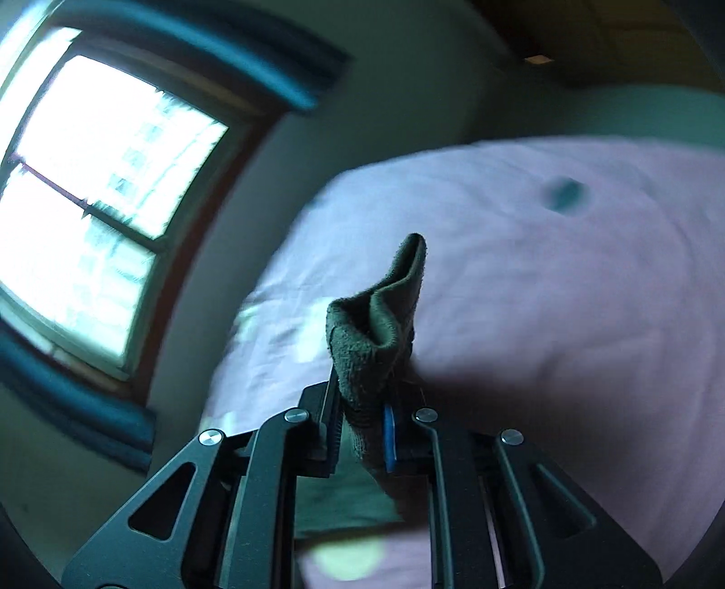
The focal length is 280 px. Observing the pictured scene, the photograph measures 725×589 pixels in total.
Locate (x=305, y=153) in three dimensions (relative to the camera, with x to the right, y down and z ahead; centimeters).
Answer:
(-18.6, -45.4, 81.4)

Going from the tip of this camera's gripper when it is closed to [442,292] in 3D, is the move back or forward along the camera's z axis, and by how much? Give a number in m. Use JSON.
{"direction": "forward", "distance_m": 0.088}

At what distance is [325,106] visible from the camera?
796 millimetres

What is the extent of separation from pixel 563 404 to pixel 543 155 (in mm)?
197

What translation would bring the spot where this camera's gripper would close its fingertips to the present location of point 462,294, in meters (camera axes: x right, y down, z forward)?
(0.074, -0.035, 0.070)

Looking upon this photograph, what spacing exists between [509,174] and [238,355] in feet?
2.09

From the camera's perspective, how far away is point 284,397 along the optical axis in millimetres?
369

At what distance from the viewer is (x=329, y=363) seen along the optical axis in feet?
1.01

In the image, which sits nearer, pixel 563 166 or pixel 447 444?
pixel 447 444

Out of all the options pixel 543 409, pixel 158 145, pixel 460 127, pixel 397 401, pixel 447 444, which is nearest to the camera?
pixel 447 444

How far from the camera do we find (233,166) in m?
0.74

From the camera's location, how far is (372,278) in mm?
309

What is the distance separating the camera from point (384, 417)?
82 millimetres

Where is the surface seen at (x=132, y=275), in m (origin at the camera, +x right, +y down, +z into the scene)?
(-0.835, -0.063, 0.752)

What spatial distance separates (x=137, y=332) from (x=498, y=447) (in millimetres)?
1105

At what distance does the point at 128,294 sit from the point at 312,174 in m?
0.81

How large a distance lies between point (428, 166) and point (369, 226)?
113mm

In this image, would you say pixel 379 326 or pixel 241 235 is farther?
pixel 241 235

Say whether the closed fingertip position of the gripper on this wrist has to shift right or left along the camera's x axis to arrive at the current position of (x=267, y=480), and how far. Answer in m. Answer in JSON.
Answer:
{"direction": "left", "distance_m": 0.023}

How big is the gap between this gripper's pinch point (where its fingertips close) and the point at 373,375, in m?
0.05

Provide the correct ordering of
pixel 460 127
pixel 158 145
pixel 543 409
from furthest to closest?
pixel 460 127 → pixel 158 145 → pixel 543 409

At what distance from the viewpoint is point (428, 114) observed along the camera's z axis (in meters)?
0.94

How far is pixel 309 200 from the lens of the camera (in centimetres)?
85.2

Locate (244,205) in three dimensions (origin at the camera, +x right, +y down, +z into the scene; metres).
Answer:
(-0.366, -0.273, 0.784)

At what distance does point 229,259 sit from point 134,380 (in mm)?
603

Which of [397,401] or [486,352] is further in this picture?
[486,352]

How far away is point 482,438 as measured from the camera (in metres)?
0.07
